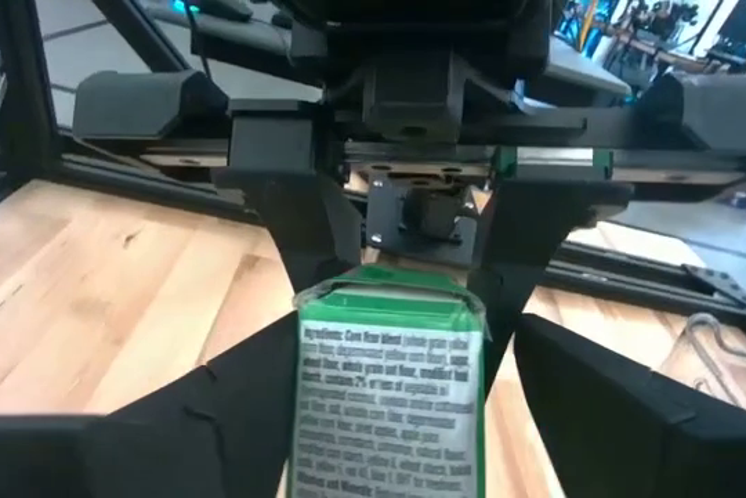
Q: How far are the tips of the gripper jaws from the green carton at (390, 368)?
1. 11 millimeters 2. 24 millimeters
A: 2.
